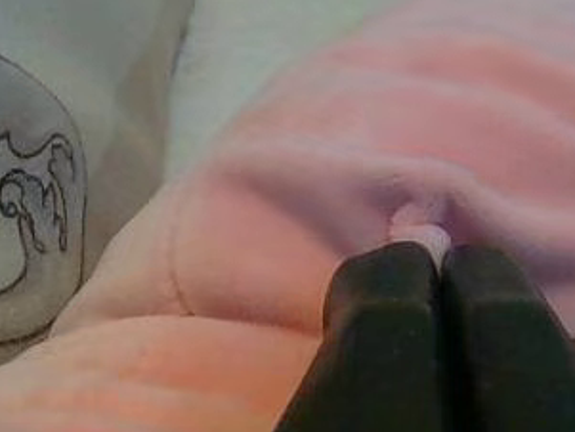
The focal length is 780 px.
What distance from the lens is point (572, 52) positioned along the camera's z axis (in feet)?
0.508

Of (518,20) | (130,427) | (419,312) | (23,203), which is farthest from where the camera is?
(23,203)

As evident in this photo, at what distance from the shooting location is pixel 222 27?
645mm

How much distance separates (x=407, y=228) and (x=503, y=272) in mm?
26

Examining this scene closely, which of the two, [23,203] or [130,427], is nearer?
[130,427]

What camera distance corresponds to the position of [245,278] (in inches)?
4.76

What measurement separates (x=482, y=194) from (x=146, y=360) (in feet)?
0.183

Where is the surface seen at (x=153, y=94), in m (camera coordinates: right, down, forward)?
(-0.066, -0.062, 0.403)

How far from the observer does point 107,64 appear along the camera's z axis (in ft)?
1.037

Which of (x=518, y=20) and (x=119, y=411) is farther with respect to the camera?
(x=518, y=20)

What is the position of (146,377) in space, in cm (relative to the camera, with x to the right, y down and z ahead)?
(-2.0, 2.3, 11.4)

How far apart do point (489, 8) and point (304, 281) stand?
10.1 cm

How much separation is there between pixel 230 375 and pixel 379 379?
0.158 feet

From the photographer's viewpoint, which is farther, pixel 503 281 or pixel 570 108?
pixel 570 108

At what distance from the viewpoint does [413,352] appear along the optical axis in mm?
69

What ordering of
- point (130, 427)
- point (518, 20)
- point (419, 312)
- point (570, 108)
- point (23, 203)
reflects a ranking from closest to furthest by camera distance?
point (419, 312) < point (130, 427) < point (570, 108) < point (518, 20) < point (23, 203)

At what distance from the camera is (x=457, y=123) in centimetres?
13.1

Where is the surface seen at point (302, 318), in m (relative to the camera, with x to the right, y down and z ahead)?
(0.003, 0.015, 0.115)

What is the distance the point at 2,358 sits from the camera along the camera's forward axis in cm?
18.4

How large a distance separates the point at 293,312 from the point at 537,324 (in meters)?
0.048

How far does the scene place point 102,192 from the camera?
0.869ft

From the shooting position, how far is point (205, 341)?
0.117 metres

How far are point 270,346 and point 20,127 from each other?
0.135 metres
